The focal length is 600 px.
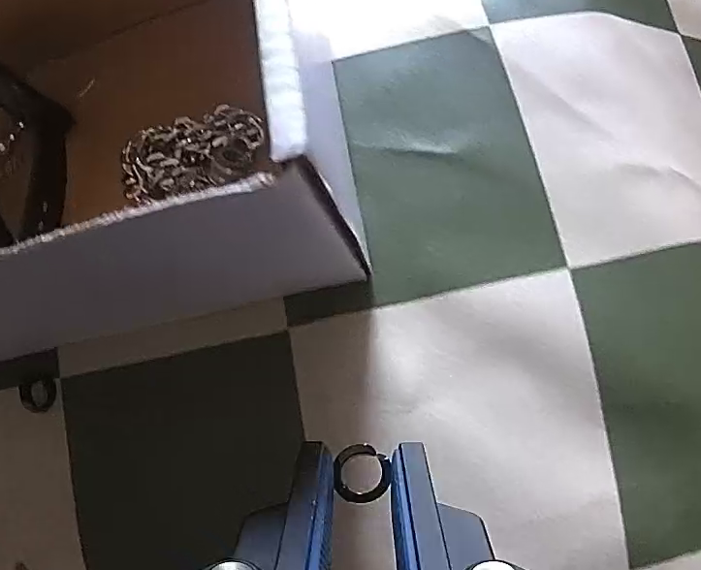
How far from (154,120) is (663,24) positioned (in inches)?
6.91

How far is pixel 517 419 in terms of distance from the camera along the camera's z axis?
0.140 meters

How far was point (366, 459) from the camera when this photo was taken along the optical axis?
0.146m

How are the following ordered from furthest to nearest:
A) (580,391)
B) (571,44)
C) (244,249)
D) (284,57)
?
1. (571,44)
2. (580,391)
3. (244,249)
4. (284,57)

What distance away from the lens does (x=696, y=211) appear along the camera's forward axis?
0.146 metres

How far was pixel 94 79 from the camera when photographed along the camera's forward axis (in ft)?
0.628

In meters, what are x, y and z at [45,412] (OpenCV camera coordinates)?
(-0.095, 0.039, 0.165)

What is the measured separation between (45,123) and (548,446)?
177 millimetres

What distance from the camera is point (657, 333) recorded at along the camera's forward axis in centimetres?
13.8

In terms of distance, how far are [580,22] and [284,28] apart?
11.8 cm

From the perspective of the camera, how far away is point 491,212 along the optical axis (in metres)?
0.154

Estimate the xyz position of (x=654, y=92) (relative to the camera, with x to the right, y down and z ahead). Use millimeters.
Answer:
(94, -60, 161)

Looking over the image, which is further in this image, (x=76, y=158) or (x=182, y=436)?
(x=76, y=158)

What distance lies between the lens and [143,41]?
19.1cm

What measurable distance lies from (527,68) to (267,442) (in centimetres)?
12.9

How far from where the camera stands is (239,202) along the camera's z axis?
94 mm

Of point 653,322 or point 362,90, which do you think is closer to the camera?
point 653,322

